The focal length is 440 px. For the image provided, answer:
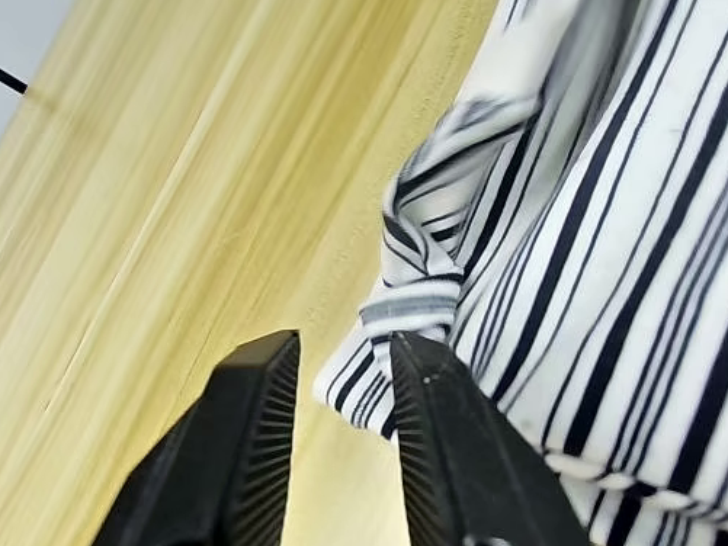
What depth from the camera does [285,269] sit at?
176 millimetres

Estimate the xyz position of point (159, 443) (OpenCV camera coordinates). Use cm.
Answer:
(-2.9, 2.4, 6.0)

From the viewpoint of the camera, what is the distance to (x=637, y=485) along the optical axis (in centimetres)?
8.4

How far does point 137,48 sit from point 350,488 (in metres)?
0.412

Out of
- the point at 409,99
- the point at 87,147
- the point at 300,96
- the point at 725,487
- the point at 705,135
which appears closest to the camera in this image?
the point at 725,487

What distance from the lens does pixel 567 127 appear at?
0.410 feet

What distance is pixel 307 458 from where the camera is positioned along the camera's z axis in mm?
133

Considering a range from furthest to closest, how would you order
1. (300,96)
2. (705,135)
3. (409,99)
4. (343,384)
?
(300,96), (409,99), (343,384), (705,135)

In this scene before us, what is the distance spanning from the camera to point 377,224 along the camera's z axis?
6.10 inches

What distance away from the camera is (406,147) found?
0.530 ft

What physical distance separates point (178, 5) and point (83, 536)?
376 mm

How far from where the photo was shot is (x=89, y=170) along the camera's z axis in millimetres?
353

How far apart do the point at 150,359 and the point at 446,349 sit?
0.574 feet

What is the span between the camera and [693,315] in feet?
0.294

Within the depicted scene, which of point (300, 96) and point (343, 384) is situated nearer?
point (343, 384)

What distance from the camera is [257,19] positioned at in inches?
10.69

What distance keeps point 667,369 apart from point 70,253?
1.166ft

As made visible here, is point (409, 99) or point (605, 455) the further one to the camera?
point (409, 99)

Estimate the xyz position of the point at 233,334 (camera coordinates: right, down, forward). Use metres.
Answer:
(-0.054, 0.026, 0.180)

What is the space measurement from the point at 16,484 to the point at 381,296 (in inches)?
10.11

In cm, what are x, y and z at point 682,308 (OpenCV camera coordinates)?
(6.5, 0.8, 9.1)

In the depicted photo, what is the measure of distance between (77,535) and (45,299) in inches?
7.33

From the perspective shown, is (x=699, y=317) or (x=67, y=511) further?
(x=67, y=511)
